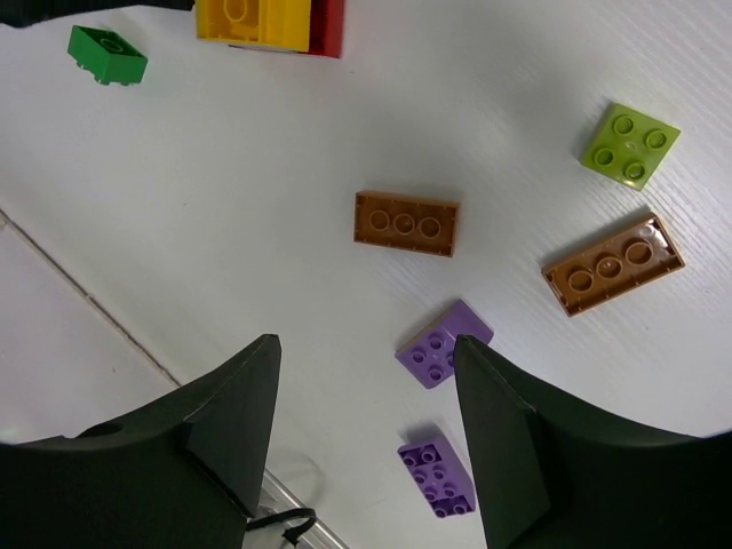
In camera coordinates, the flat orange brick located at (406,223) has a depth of 28 centimeters.
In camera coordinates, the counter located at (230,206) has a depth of 32 centimeters.
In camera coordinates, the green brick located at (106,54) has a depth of 28 centimeters.
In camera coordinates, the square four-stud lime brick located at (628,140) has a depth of 21 centimeters.
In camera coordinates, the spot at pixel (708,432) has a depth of 26 centimeters.
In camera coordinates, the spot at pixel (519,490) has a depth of 9 centimeters.
